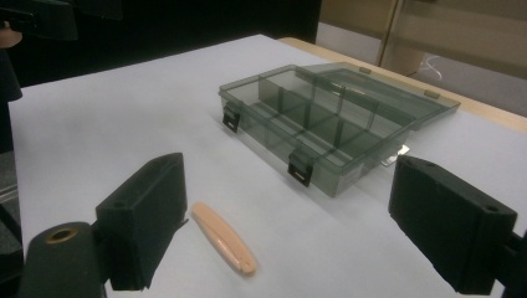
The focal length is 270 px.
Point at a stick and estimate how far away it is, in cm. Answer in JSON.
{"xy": [224, 246], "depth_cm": 20.7}
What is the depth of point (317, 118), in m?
0.314
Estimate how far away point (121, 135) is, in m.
0.329
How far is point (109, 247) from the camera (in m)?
0.062
